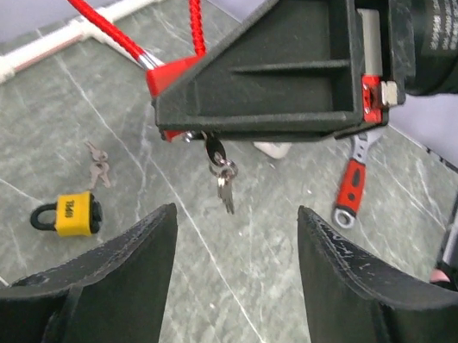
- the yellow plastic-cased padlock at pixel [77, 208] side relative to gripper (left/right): left
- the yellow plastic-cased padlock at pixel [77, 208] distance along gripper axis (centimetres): 14.0
